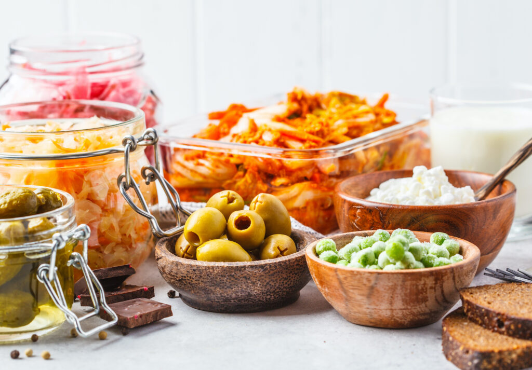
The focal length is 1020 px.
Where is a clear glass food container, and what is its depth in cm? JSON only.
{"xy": [290, 164], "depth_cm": 75.1}
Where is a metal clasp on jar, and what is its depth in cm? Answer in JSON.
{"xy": [88, 274], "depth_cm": 62.3}
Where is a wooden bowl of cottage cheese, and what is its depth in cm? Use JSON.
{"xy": [428, 216], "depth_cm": 66.5}
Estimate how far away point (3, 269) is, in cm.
59.6
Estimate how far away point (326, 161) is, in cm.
75.2
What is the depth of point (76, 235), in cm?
61.6
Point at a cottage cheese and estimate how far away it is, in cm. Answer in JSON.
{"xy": [422, 189], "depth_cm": 70.3}
